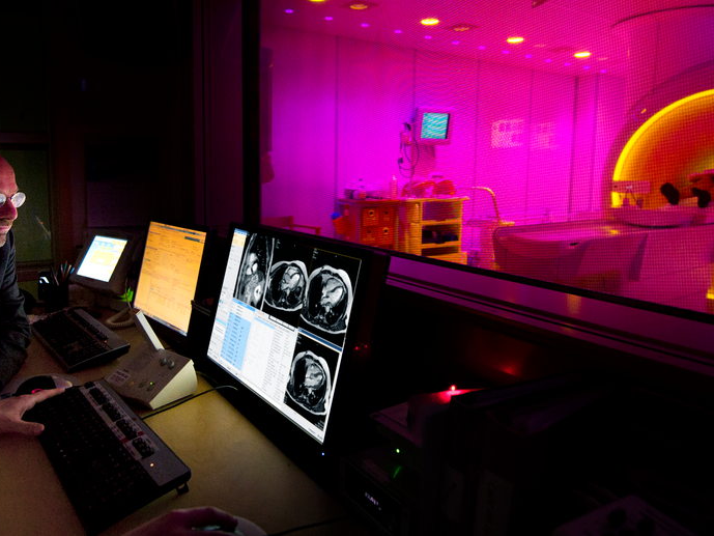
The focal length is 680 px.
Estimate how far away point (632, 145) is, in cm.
104.9
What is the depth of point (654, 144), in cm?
102.2
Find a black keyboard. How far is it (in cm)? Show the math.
Position in the image: (79, 338)
Edges: (31, 326), (126, 351)
Size in the image = sqrt((126 - 31)**2 + (351 - 326)**2) = 98 px
Actual size ~ 20.7 cm
Depth = focal length * actual size / size in the image = 680 * 20.7 / 98 = 143.6 cm
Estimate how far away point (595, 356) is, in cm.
73.6
